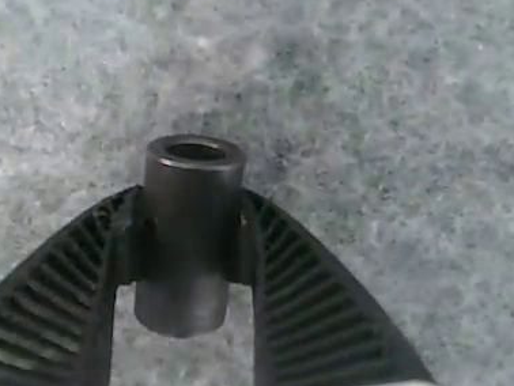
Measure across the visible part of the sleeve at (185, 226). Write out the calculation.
Real size ≈ 3.9 cm
Edge pixels: (183, 337), (188, 135)
Apparent size = √((188 − 183)² + (337 − 135)²) = 202 px
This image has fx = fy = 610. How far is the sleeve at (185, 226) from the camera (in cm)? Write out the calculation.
Depth = focal length × real size ÷ apparent size = 610 × 3.9 ÷ 202 = 11.8 cm
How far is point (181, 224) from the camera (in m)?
0.112
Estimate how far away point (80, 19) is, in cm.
12.6
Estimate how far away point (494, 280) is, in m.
0.136
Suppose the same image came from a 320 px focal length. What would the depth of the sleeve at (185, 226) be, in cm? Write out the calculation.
Depth = focal length × real size ÷ apparent size = 320 × 3.9 ÷ 202 = 6.2 cm
